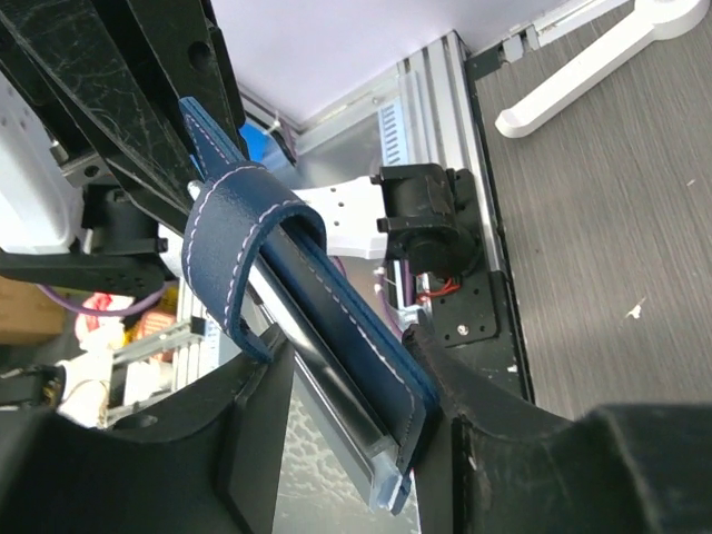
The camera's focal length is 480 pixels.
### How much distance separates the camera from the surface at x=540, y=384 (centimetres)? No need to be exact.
approx. 44 centimetres

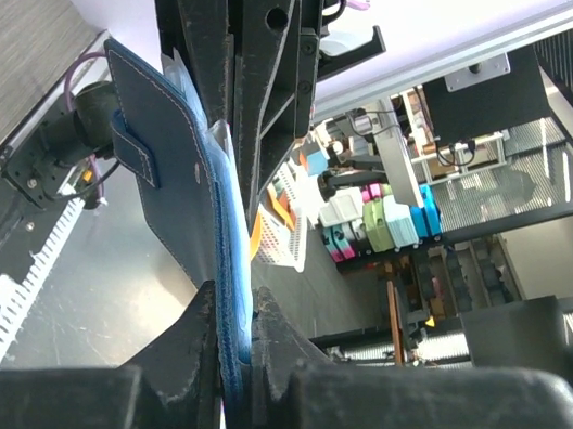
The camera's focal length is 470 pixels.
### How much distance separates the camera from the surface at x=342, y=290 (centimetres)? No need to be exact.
approx. 527 centimetres

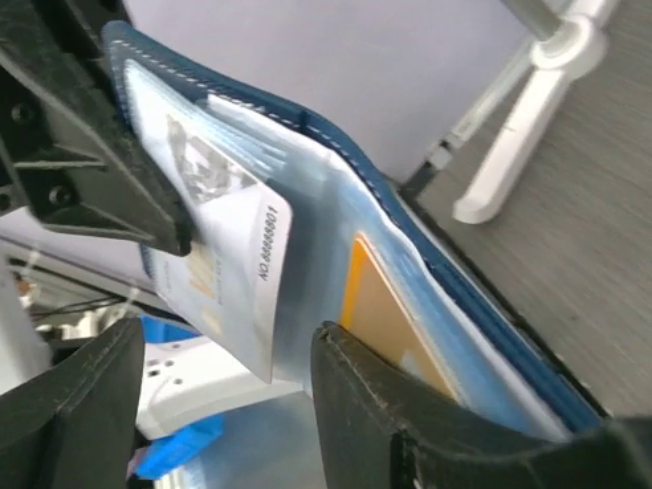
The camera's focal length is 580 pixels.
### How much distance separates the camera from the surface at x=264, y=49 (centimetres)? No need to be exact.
approx. 62 centimetres

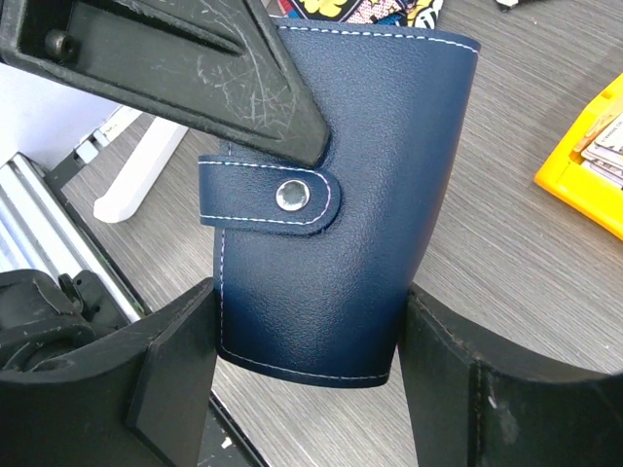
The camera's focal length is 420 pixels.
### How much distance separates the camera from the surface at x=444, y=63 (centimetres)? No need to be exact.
approx. 11 centimetres

